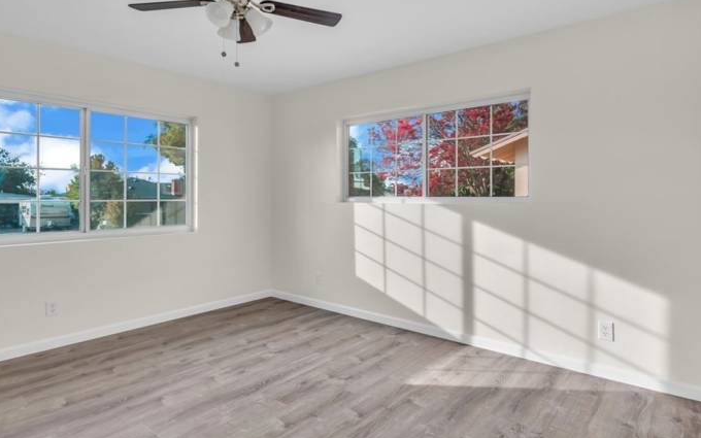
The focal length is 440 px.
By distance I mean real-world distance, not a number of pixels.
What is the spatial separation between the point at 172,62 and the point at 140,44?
470 mm

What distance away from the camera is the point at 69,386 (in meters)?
2.92

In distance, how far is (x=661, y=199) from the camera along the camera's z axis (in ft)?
9.11

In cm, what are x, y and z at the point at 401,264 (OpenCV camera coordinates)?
(49, 43, 418)

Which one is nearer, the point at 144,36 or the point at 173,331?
the point at 144,36

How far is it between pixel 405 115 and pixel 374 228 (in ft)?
3.71

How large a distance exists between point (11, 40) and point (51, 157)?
0.90 metres

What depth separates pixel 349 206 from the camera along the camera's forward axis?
4.64m

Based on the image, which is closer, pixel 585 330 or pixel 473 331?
pixel 585 330

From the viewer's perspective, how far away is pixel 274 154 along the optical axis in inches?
213

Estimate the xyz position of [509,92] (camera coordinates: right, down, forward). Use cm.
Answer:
(126, -100, 348)

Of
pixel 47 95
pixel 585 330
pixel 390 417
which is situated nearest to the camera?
pixel 390 417

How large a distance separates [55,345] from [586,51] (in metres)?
4.69

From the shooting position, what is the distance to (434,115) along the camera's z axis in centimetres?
404

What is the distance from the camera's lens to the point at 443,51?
3.72m

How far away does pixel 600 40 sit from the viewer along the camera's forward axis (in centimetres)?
301

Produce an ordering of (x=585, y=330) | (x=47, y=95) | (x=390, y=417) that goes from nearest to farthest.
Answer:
(x=390, y=417)
(x=585, y=330)
(x=47, y=95)

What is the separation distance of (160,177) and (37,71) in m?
1.33

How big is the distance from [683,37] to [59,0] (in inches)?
154

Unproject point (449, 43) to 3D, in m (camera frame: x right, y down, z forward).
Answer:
(0.80, -1.40, 3.56)

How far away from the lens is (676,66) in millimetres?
2717

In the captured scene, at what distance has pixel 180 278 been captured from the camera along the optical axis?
4576mm

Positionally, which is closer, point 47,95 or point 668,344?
point 668,344
